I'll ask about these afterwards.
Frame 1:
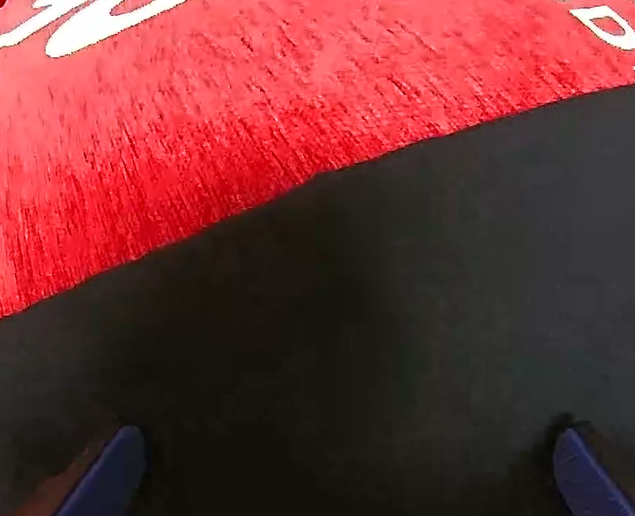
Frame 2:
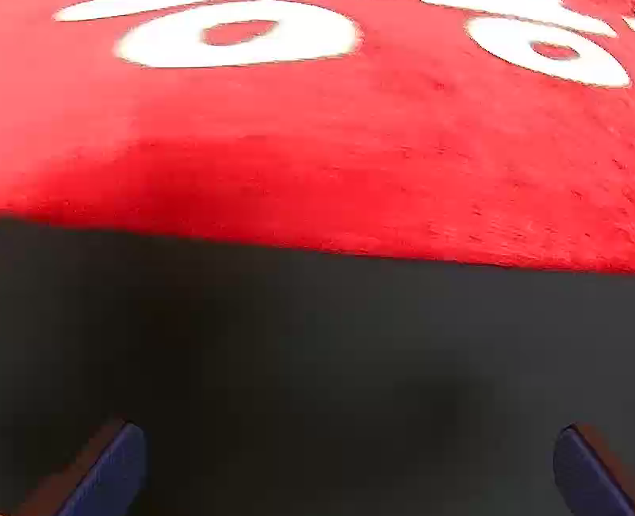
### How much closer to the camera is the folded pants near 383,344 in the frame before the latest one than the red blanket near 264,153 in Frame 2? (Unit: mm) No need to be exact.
93 millimetres

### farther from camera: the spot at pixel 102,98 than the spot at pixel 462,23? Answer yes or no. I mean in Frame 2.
No

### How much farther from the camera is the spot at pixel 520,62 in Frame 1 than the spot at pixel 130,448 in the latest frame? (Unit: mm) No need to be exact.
57 millimetres

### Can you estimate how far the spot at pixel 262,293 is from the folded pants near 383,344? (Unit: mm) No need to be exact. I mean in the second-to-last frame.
29 millimetres

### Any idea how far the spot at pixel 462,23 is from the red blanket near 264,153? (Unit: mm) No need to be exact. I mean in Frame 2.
167 millimetres

